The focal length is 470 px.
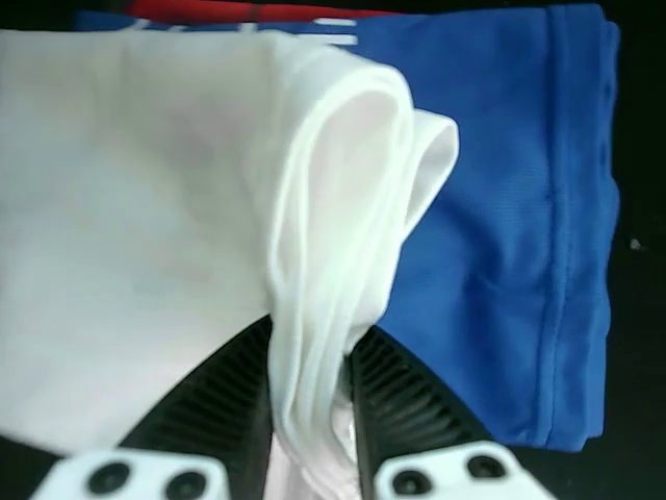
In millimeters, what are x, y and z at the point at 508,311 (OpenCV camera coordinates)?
(64, 25, 188)

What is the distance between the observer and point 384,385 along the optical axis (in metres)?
0.100

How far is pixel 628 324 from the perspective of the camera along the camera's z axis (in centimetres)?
26.4

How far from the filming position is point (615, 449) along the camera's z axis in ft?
0.867

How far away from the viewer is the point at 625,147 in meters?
0.261

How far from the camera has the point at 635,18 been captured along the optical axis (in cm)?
26.2

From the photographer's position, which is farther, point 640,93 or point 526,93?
point 640,93

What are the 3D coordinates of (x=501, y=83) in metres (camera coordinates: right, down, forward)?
(0.061, -0.066, 0.188)

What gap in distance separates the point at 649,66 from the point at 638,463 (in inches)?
8.91

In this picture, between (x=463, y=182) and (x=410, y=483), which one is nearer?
(x=410, y=483)

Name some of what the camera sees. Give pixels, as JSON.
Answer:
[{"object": "folded blue shirt", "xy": [500, 251]}]

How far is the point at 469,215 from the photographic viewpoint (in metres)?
0.183

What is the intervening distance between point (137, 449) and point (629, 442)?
28.0 cm

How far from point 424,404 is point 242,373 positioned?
0.131ft

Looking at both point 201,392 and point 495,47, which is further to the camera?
point 495,47

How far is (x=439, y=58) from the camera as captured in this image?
186mm

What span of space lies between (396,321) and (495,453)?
0.344 feet

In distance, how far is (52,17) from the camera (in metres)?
0.194
